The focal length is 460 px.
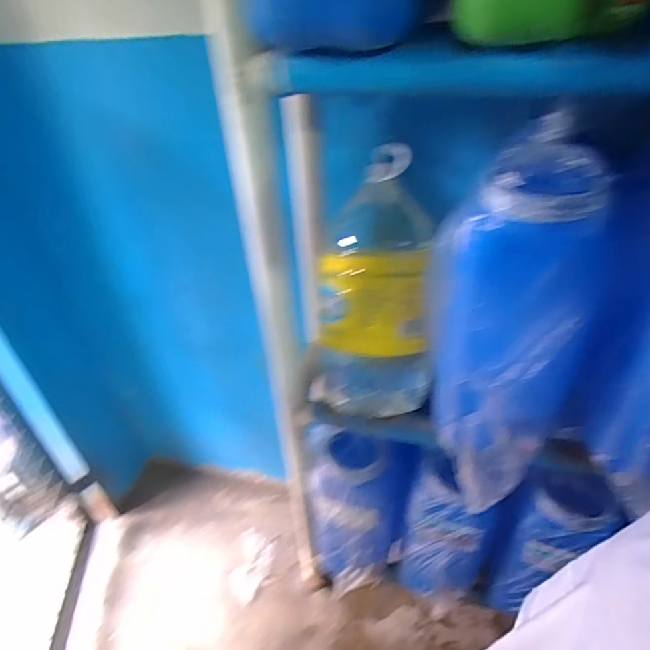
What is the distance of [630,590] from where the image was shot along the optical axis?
22.4cm

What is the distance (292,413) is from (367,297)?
275 millimetres

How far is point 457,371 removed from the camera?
63.4 centimetres

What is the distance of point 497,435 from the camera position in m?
0.640

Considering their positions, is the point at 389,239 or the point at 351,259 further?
the point at 389,239

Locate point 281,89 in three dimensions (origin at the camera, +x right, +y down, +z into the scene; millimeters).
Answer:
(-48, -259, 513)

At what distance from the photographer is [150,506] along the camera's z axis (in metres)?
1.559

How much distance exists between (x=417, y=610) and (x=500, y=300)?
1051mm

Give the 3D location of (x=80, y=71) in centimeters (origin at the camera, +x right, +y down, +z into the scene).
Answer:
(-43.9, -45.5, 84.0)

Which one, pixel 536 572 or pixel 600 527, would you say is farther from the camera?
pixel 536 572

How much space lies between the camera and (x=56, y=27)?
979 millimetres

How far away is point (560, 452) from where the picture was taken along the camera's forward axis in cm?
76.1

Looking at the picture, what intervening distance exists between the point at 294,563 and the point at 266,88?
126.4 centimetres

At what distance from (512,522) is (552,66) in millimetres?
749

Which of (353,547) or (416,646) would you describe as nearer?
(353,547)

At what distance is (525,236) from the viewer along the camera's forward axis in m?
0.490

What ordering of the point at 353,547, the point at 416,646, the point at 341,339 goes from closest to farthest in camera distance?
the point at 341,339 < the point at 353,547 < the point at 416,646

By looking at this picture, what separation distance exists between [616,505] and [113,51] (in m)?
1.159

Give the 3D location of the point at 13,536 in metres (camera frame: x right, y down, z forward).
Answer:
(-1.011, 0.685, 1.486)

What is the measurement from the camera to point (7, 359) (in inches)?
43.59

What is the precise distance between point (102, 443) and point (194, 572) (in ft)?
1.614

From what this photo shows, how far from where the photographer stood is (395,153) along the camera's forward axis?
746mm

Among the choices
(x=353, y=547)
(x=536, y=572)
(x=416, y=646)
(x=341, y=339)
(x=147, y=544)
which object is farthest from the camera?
(x=147, y=544)
